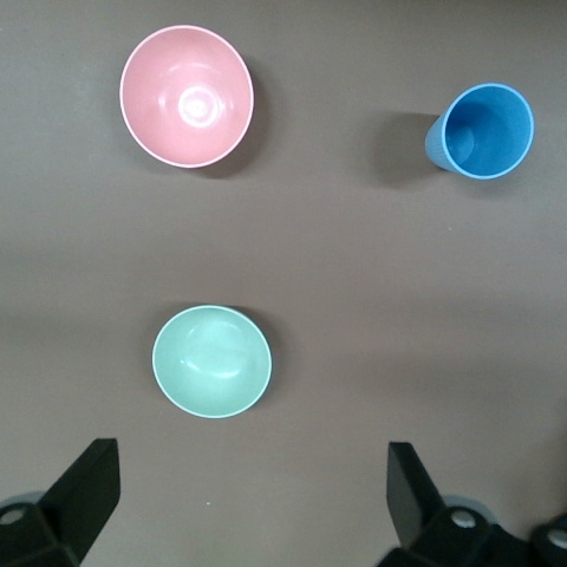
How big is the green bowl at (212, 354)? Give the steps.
Real size: about 13.6 cm
Edge pixels: (152, 361), (271, 361)
Size in pixels = 271 - 152 = 119 px
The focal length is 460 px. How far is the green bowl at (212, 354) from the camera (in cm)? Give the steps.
Depth = focal length * real size / size in pixels = 460 * 13.6 / 119 = 52.6 cm
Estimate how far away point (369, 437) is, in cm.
58.2
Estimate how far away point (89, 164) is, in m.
0.524
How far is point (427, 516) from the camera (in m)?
0.112
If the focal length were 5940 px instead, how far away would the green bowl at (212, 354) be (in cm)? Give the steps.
Depth = focal length * real size / size in pixels = 5940 * 13.6 / 119 = 678.9 cm
